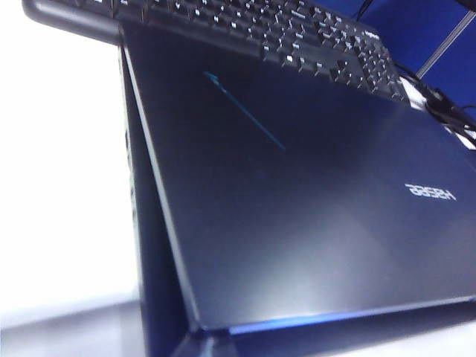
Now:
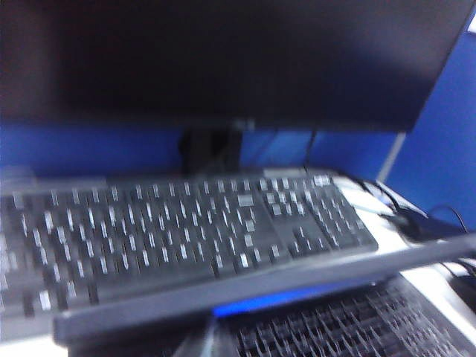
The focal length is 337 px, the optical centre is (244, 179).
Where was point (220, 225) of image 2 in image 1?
[271, 22]
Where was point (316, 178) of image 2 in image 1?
[367, 31]
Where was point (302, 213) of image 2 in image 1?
[349, 50]
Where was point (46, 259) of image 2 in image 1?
out of view
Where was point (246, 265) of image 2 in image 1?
[291, 65]
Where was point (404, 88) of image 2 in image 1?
out of view
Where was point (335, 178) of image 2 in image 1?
hidden
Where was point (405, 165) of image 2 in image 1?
[441, 74]
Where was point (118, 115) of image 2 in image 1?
out of view
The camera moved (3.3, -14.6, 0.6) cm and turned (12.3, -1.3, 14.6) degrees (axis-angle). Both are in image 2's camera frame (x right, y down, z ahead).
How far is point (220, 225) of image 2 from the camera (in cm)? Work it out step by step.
Match in image 1: (271, 22)
Lens distortion: small
Corrected for the turn = (271, 22) rotated by (-12.3, 1.3, -14.6) degrees = (248, 100)
Parallax in y = 100 - 225 = -125 px
Pixels from centre = 100 - 179 = -79 px
Depth = (focal length × move down - pixels from centre × move ahead) / parallax = (337 × (-14.6) - (-79) × 0.6) / (-125) = (-4920.2 - (-47.4)) / (-125) = -4872.8 / (-125) = 39.0 cm
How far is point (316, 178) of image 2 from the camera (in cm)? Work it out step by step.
Match in image 1: (367, 31)
Lens distortion: small
Corrected for the turn = (367, 31) rotated by (-12.3, 1.3, -14.6) degrees = (336, 85)
Parallax in y = 85 - 178 = -93 px
Pixels from centre = 85 - 179 = -94 px
Depth = (focal length × move down - pixels from centre × move ahead) / parallax = (337 × (-14.6) - (-94) × 0.6) / (-93) = (-4920.2 - (-56.4)) / (-93) = -4863.8 / (-93) = 52.3 cm
